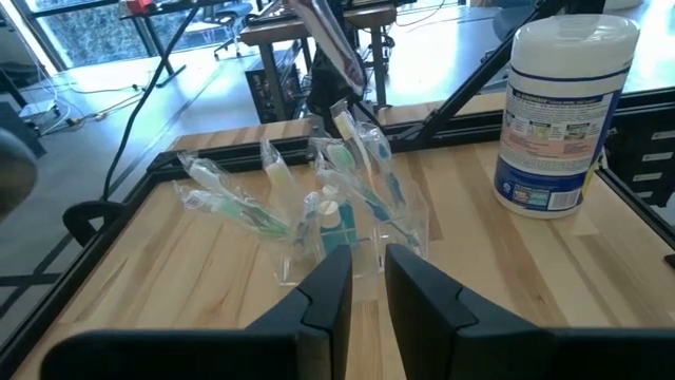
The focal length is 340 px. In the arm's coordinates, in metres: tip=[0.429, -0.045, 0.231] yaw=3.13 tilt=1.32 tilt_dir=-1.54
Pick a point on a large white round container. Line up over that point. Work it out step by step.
Large white round container: at (573, 48)
Where the gripper would land: below the image
Offset right in the image ≈ 0.199 m
Offset up in the image ≈ 0.248 m
Image right, in the arm's axes = (cos(yaw), sin(yaw)) = (cos(3.13), sin(3.13)) = (-1.000, 0.012)
Image up, in the arm's axes = (-sin(yaw), cos(yaw)) = (-0.012, -1.000)
Move = offset right * image right + offset up * image up = 0.199 * (-1.000, 0.012) + 0.248 * (-0.012, -1.000) = (-0.202, -0.246) m
Target = tip + move = (0.429, -0.045) + (-0.202, -0.246) = (0.227, -0.291) m
Distance to move = sqrt((-0.202)^2 + (-0.246)^2) = 0.318 m
Lined up before the move (within 0.02 m)? 0.318 >= 0.02, so no
